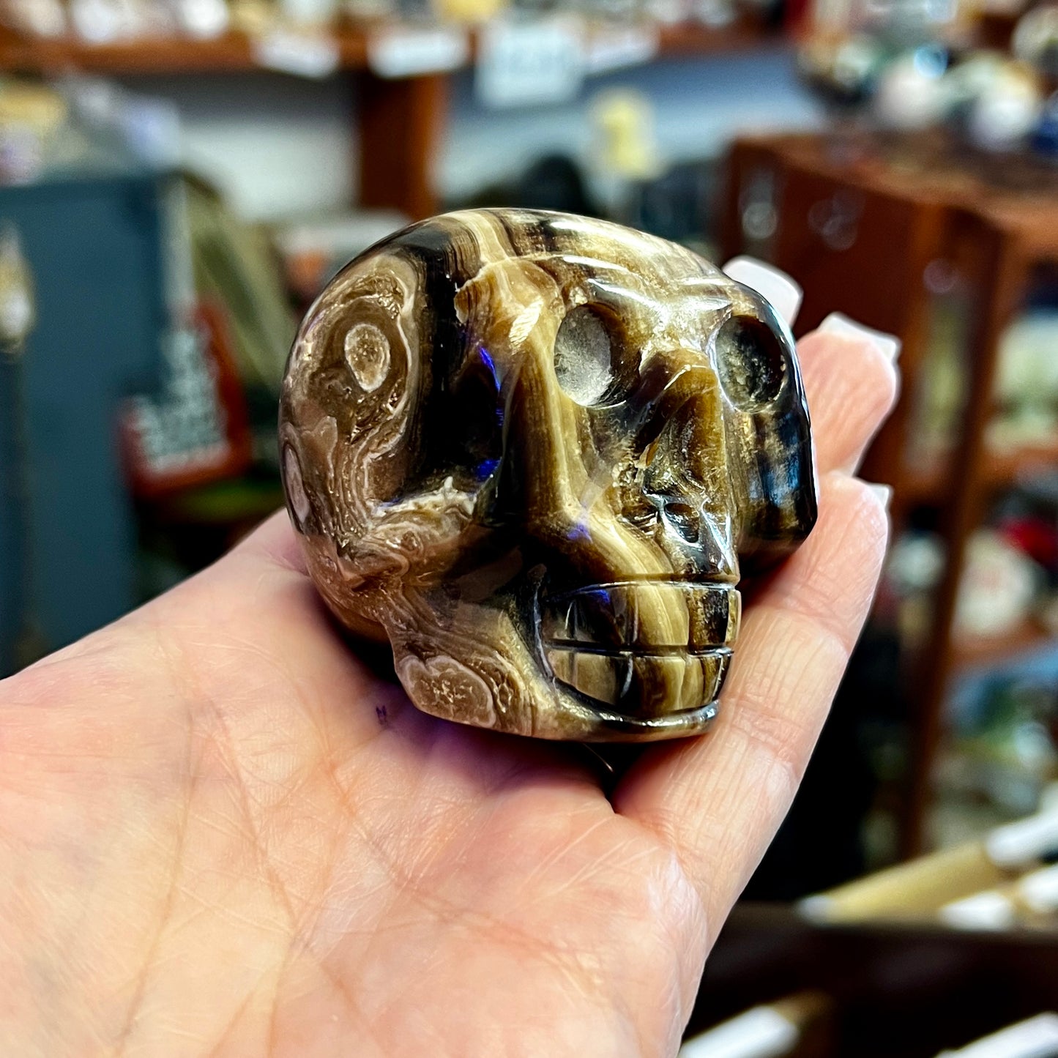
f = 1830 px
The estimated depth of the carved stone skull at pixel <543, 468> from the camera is 22.0 cm.
